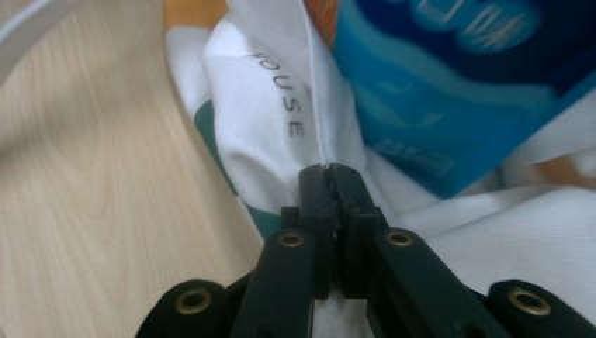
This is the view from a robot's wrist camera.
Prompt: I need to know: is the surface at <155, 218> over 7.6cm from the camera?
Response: yes

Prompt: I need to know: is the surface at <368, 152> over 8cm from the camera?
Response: yes

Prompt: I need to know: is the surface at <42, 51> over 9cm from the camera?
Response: yes

